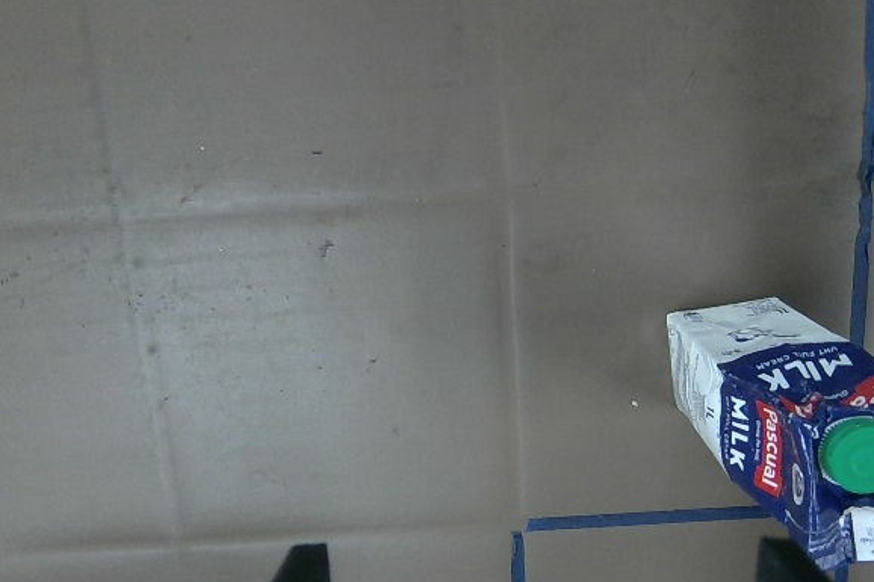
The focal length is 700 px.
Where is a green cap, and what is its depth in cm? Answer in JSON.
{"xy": [862, 457], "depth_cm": 29.0}
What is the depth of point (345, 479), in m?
0.493
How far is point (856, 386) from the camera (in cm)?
32.1
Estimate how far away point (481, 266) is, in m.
0.460
